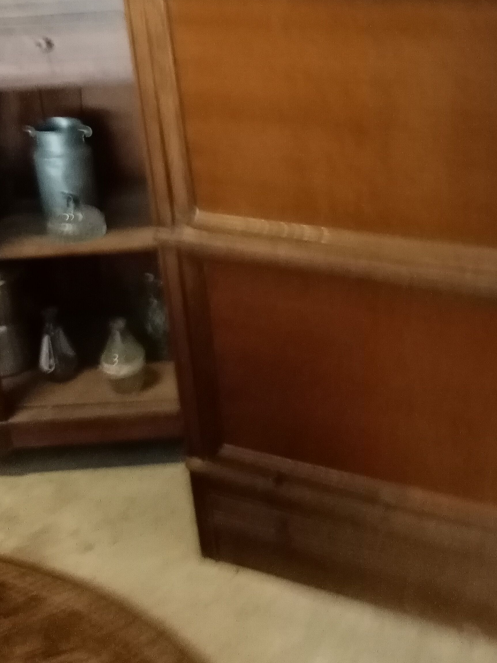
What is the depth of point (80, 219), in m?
1.859
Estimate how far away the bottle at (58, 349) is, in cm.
210.5
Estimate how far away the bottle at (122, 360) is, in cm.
205.4
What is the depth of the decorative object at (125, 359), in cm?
205.4
